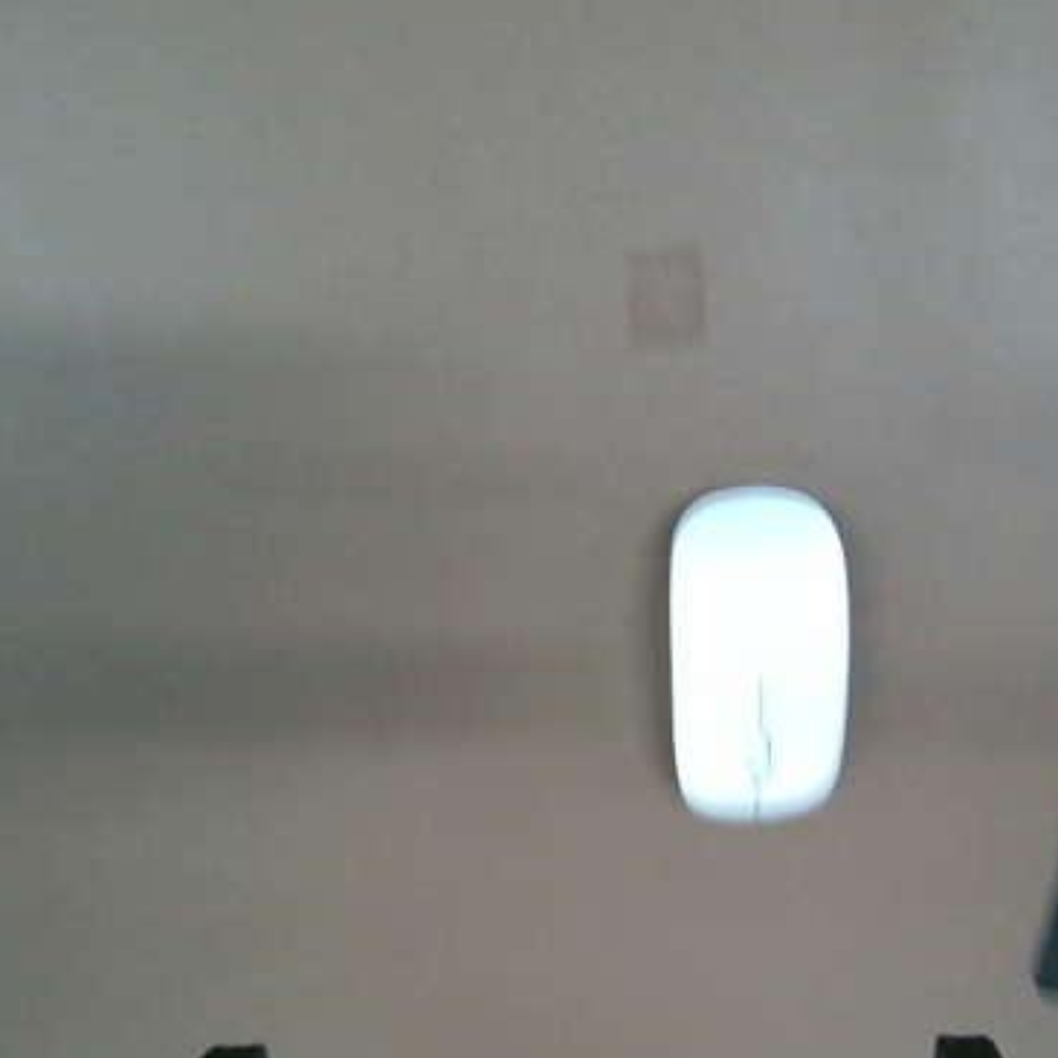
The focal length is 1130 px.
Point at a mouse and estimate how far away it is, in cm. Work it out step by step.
Position in the image: (757, 552)
Edges: (759, 488), (759, 821)
Size in pixels = 821 - 488 = 333 px
Real size ≈ 11.5 cm
Depth = focal length × real size / size in pixels = 1130 × 11.5 / 333 = 39.0 cm
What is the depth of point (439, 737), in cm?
38.6
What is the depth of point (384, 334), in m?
0.345
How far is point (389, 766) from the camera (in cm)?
38.7
